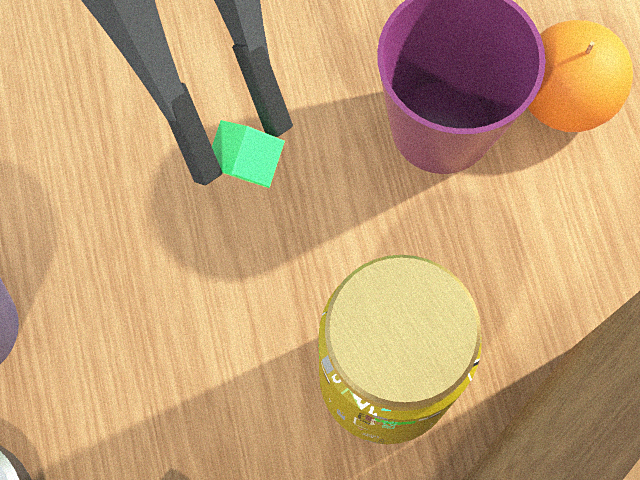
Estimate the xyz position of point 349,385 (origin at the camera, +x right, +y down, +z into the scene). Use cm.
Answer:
(1.3, 6.3, 44.3)

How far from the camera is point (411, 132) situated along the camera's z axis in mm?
546

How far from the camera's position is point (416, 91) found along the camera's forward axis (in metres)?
0.618

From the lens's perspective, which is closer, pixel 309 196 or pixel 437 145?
pixel 437 145

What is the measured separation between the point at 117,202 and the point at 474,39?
0.226m

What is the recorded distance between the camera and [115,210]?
601 mm

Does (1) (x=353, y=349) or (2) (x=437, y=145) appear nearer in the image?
(1) (x=353, y=349)

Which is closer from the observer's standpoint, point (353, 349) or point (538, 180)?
point (353, 349)

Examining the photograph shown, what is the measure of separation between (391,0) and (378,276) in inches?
9.85

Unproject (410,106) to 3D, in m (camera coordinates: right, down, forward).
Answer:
(0.054, -0.080, 0.616)

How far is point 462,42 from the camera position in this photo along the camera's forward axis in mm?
583

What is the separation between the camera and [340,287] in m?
0.454

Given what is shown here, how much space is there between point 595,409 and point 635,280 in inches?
13.02

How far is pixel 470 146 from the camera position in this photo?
54.4cm

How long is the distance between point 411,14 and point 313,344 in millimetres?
189

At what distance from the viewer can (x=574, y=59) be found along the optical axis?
0.564 m

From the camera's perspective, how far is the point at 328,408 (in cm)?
55.4
